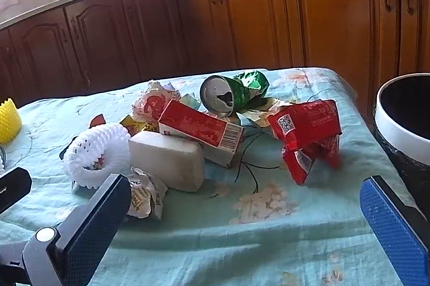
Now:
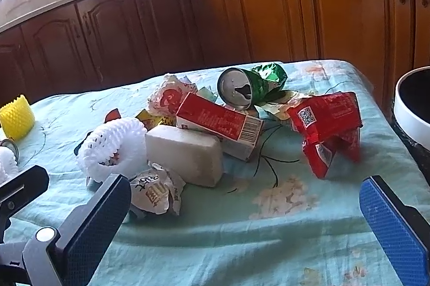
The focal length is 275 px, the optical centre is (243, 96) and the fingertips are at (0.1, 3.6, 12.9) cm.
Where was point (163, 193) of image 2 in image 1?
[145, 198]
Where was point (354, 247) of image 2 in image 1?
[332, 251]
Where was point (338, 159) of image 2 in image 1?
[318, 166]
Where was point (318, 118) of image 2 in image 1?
[297, 125]
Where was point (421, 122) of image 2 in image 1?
[401, 130]
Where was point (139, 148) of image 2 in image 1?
[122, 153]
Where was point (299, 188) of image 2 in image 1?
[279, 194]
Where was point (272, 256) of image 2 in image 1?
[251, 259]
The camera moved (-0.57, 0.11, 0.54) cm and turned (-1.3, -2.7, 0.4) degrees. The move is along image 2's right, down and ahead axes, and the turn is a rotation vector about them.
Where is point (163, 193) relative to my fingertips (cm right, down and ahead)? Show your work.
Match in image 1: (145, 198)
Lens distortion: too large to triangulate
Depth by eye ≈ 20.8 cm
Right of the camera ≈ -6.5 cm
Down from the camera ≈ 8.0 cm
Offset = (right, down, depth) − fingertips = (-6.5, 8.0, 20.8) − (0.1, 3.6, 12.9) = (-6.6, 4.4, 7.9) cm
Between the fingers? no
